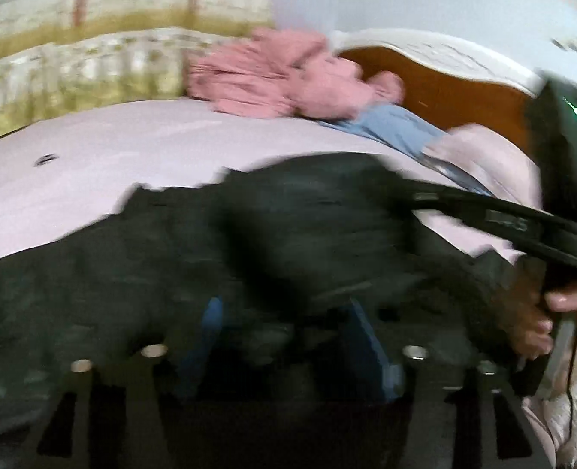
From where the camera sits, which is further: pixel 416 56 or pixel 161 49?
pixel 416 56

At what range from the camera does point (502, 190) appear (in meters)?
0.518

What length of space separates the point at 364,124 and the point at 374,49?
0.649 m

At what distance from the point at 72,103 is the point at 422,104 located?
1520 mm

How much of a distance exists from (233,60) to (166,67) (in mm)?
283

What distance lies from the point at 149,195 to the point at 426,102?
1.184 m

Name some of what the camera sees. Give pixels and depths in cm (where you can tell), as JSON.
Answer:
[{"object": "dark garment", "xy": [155, 267]}, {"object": "pink clothes", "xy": [279, 74], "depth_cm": 86.9}, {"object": "bed", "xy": [69, 186], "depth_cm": 32.8}]

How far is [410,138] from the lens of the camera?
0.752 m

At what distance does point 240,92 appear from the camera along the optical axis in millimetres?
868

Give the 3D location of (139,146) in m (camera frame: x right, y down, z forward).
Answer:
(-0.329, -0.194, 0.494)

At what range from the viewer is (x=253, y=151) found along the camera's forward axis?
1.803 feet

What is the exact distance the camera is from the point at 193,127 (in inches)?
25.47

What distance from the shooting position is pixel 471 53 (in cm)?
71.6

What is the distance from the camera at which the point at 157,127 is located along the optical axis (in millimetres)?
625

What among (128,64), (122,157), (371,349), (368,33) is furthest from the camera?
(368,33)

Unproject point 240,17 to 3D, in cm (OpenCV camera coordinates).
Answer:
(-22.0, -101.9, 91.3)

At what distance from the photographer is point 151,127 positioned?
61.9 centimetres

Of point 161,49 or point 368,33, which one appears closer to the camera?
point 161,49
